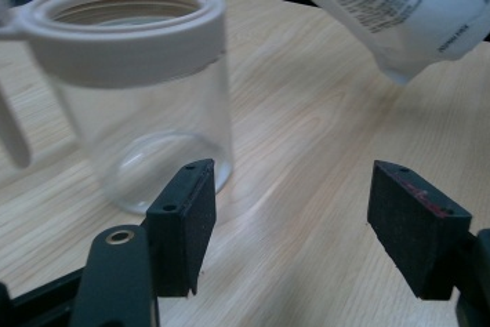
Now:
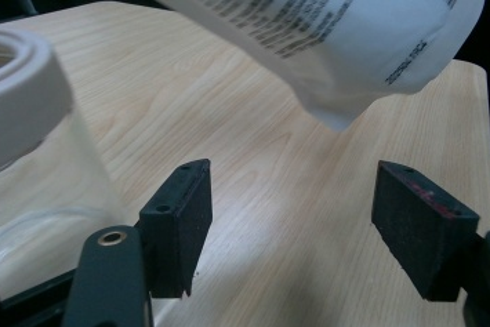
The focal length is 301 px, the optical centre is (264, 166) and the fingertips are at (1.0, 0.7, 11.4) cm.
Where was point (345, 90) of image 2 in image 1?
[409, 56]
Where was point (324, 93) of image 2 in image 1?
[395, 59]
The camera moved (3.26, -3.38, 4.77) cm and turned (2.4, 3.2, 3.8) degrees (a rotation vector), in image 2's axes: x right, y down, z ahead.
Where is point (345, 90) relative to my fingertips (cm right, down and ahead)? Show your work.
Same point in image 1: (409, 56)
Lens distortion: small
Corrected for the turn = (409, 56) rotated by (-2.4, -3.2, -3.8) degrees = (380, 64)
Shift in x = 380 - 345 = 35 px
Pixels from centre = 380 - 264 = 116 px
Depth = (focal length × move right - pixels from centre × move ahead) / shift = (301 × 3.26 - 116 × 4.77) / 35 = (981.26 - 553.32) / 35 = 427.94 / 35 = 12.2 cm
Right of the camera = (x - centre x) × depth / focal length = (345 - 264) × 12.2 / 301 = 3.3 cm
Down from the camera = (y - centre y) × depth / focal length = (90 - 166) × 12.2 / 301 = -3.1 cm
Offset = (right, down, depth) - fingertips = (3.3, -3.1, 12.2) - (1.0, 0.7, 11.4) = (2.3, -3.8, 0.8) cm
Between the fingers? no
